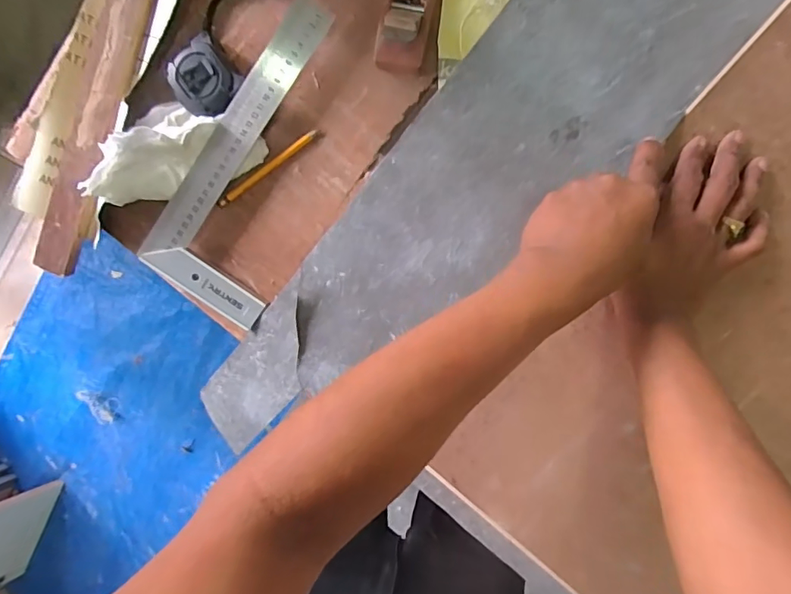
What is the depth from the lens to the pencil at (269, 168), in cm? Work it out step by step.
Edge pixels: (218, 205), (317, 130)
True size across the view ≈ 12.8 cm
Size in pixels = √((317 − 218)² + (205 − 130)²) = 124 px
Focal length ≈ 480 px
Distance = focal length × true size / size in pixels = 480 × 12.8 / 124 = 49.5 cm
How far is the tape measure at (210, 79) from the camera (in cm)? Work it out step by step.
Edge pixels: (180, 51), (226, 108)
True size across the view ≈ 7.1 cm
Size in pixels = √((226 − 180)² + (108 − 51)²) = 73 px
Distance = focal length × true size / size in pixels = 480 × 7.1 / 73 = 46.7 cm
